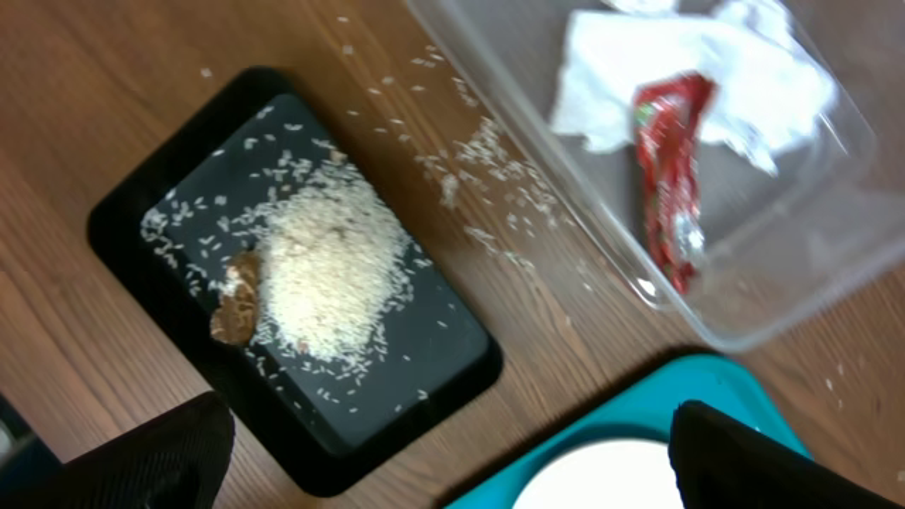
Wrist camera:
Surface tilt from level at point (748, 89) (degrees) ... 29 degrees
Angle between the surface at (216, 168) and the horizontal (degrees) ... 1 degree
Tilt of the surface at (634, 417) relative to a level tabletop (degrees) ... 2 degrees
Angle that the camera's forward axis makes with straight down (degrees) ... 9 degrees
